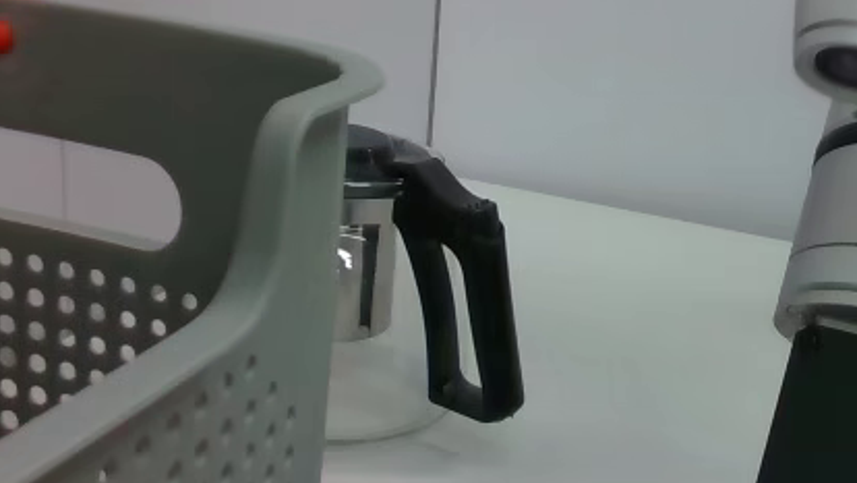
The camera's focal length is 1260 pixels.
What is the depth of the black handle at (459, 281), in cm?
50.7
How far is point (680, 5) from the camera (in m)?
0.859
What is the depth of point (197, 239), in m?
0.336
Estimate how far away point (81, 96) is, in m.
0.337
